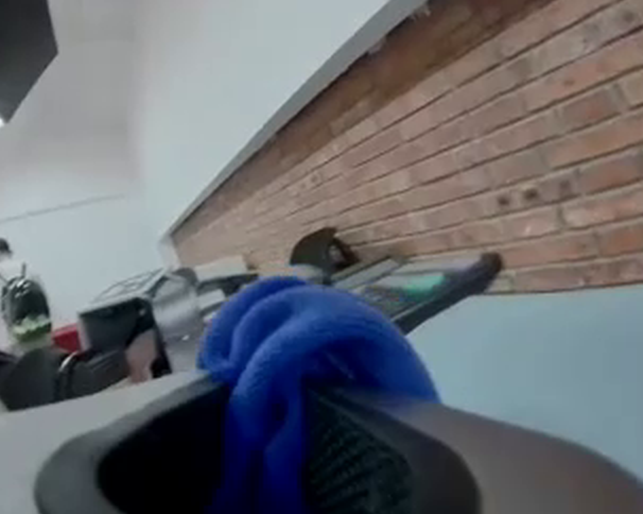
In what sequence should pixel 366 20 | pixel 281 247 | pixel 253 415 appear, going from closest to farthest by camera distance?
pixel 253 415, pixel 366 20, pixel 281 247

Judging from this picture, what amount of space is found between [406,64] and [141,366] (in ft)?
2.704

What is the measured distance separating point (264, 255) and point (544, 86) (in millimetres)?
1381

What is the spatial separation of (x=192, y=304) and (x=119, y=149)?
397.6 centimetres

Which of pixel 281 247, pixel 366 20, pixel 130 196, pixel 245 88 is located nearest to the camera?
pixel 366 20

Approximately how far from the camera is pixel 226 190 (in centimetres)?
177.9

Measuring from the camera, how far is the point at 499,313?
66.2 centimetres

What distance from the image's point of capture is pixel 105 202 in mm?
3059

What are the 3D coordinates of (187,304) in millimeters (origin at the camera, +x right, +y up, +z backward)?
(-87, -33, -200)

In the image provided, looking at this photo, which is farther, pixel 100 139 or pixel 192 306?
pixel 100 139

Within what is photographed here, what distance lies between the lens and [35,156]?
263.7cm

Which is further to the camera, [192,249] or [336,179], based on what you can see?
[192,249]

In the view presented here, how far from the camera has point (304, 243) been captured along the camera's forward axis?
1.094 metres

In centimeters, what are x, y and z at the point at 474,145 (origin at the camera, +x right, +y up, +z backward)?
(34.4, 23.6, -67.1)

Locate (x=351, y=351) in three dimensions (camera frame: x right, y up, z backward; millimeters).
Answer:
(10, -30, -102)

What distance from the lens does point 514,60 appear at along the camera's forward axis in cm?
53.5

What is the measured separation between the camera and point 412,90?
2.396 feet

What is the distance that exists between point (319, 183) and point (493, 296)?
2.164 feet

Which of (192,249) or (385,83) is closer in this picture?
(385,83)

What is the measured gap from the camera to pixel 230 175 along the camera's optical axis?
1547 millimetres

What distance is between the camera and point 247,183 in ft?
5.068

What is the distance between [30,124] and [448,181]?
4147 mm

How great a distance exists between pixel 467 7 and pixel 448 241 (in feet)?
1.759
